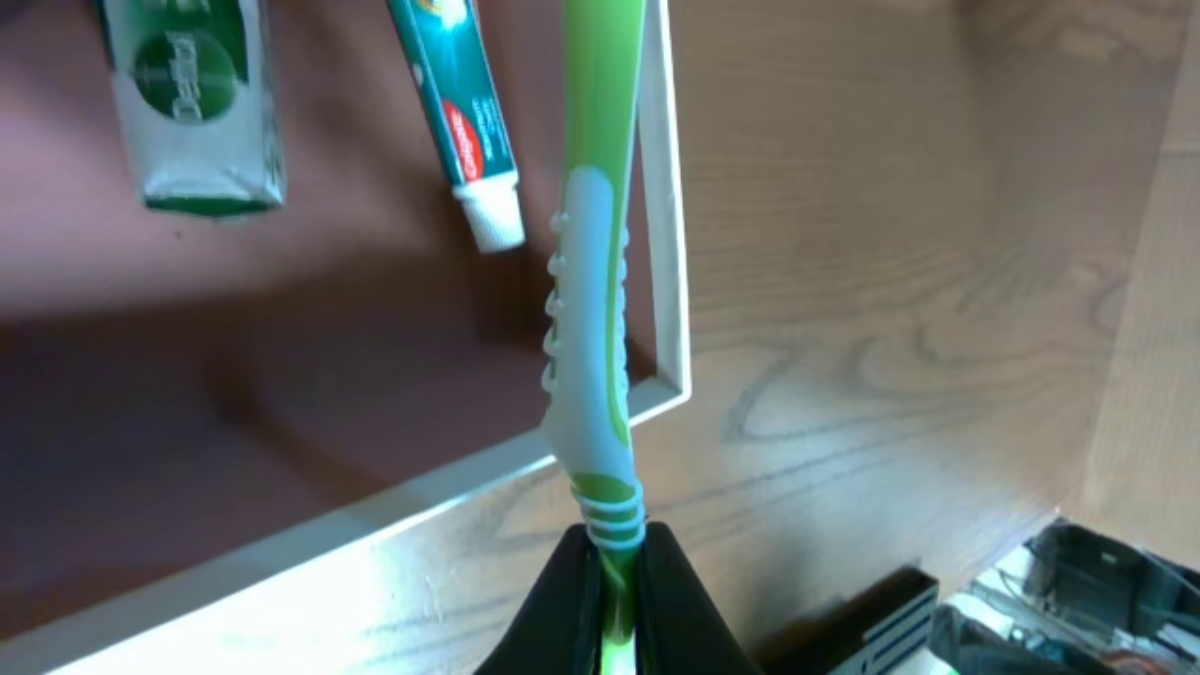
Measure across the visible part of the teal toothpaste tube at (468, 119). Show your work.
True span ≈ 2.2 cm
Opposite edges: (431, 130), (501, 111)
Span in the image = √((501 − 431)² + (130 − 111)²) = 73 px
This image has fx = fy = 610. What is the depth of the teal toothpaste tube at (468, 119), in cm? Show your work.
Depth = focal length × true span / span in the image = 610 × 2.2 / 73 = 18.4 cm
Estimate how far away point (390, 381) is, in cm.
20.4
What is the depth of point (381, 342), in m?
0.201
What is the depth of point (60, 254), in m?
0.151
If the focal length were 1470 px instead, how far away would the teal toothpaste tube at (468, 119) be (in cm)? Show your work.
Depth = focal length × true span / span in the image = 1470 × 2.2 / 73 = 44.3 cm
